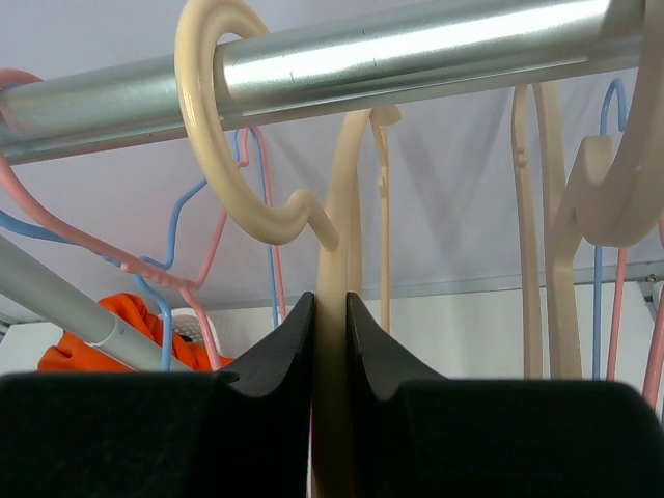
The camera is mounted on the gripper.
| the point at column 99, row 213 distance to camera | 51.4 cm |
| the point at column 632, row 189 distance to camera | 8.6 cm |
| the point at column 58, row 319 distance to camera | 20.0 cm |
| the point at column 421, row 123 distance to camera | 38.6 cm |
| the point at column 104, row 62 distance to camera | 34.6 cm |
